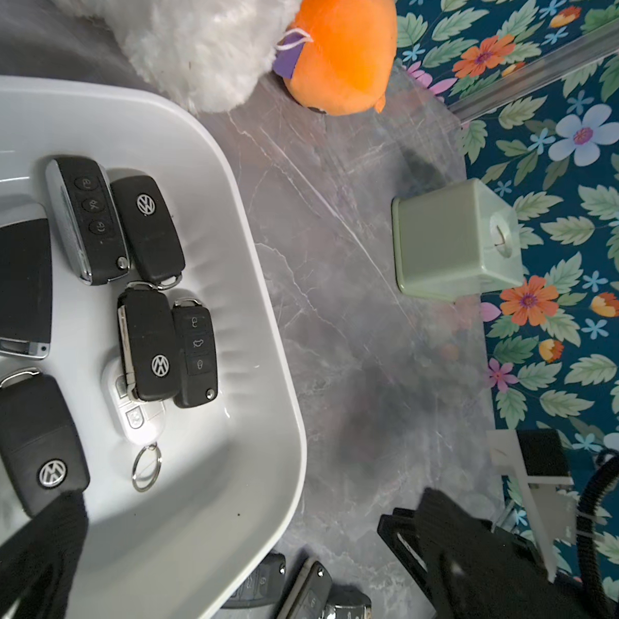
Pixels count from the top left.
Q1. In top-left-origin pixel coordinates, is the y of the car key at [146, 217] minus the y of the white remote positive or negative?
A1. negative

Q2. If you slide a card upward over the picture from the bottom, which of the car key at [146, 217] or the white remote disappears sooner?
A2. the white remote

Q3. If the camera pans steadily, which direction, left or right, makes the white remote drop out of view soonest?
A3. right

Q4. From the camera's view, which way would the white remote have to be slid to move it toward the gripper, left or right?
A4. right

